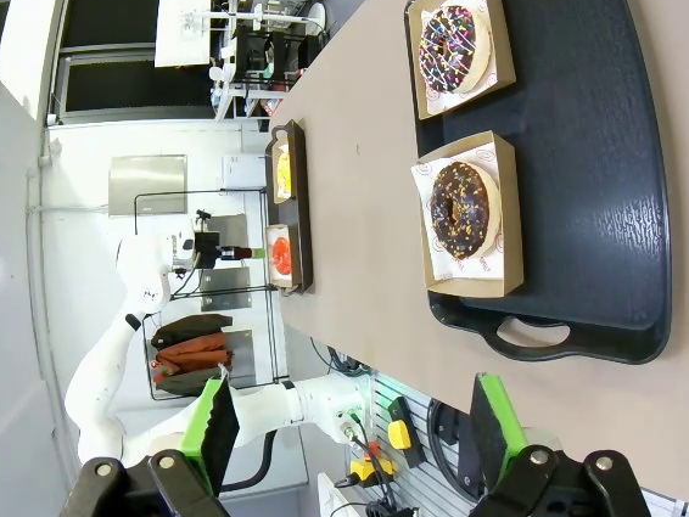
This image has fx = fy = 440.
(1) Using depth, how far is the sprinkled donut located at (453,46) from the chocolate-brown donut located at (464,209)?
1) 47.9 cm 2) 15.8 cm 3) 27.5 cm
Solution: 2
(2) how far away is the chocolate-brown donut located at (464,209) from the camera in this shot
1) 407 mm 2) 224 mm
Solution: 1
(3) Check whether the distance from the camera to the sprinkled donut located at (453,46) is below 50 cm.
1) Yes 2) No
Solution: 1
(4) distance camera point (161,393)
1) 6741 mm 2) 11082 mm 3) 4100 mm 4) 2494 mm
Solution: 3
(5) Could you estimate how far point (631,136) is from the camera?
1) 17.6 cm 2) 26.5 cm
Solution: 2
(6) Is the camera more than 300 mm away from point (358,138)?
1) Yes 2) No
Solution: 1
